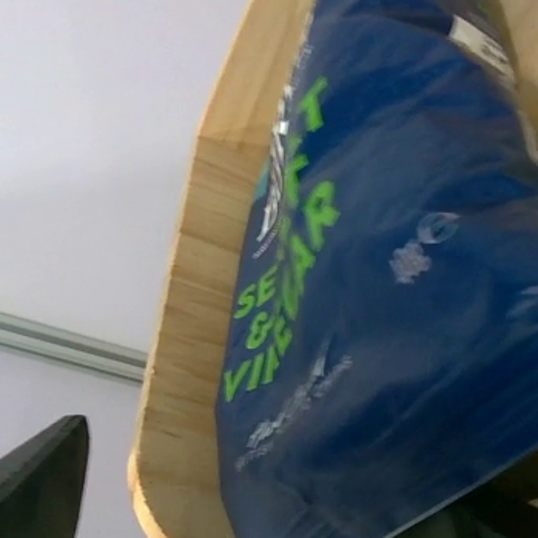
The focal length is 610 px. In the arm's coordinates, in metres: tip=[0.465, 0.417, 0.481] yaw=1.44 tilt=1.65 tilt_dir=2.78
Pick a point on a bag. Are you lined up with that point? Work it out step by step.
Bag: at (421, 333)
Where the gripper would land if it went straight down: (246, 441)
Error right in the image ≈ 0.060 m
Error up in the image ≈ -0.034 m (measured parallel to the ground, though from here the point appears above the landing spot)
Image right, in the arm's axes = (cos(yaw), sin(yaw)) = (cos(1.44), sin(1.44)) = (0.130, 0.991)
Image up, in the arm's axes = (-sin(yaw), cos(yaw)) = (-0.991, 0.130)
Move = error right * image right + error up * image up = 0.060 * (0.130, 0.991) + (-0.034) * (-0.991, 0.130) = (0.041, 0.055) m
Goal = tip + move = (0.465, 0.417) + (0.041, 0.055) = (0.506, 0.472) m
Distance to move = sqrt(0.041^2 + 0.055^2) = 0.069 m
Lined up (within 0.02 m)? 0.069 >= 0.02, so no
